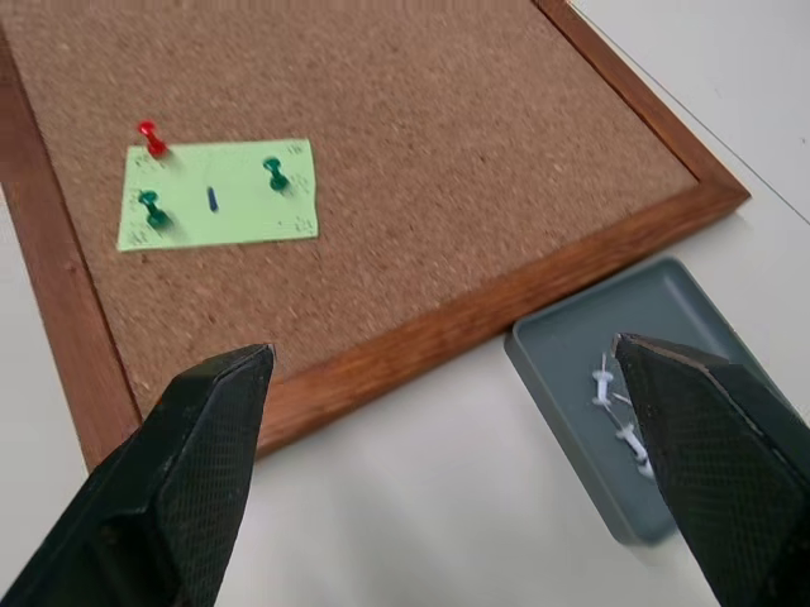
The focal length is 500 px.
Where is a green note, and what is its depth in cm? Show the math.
Position in the image: (219, 195)
Endpoints: (122, 199), (315, 190)
Apparent size = √((315 - 122)² + (199 - 190)²) = 193 px
Real size ≈ 7.6 cm
Depth = focal length × real size / apparent size = 500 × 7.6 / 193 = 19.7 cm
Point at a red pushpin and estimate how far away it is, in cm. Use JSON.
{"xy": [149, 135], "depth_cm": 19.6}
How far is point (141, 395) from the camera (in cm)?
16.8
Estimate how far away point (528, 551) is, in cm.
17.7
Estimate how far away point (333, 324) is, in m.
0.189
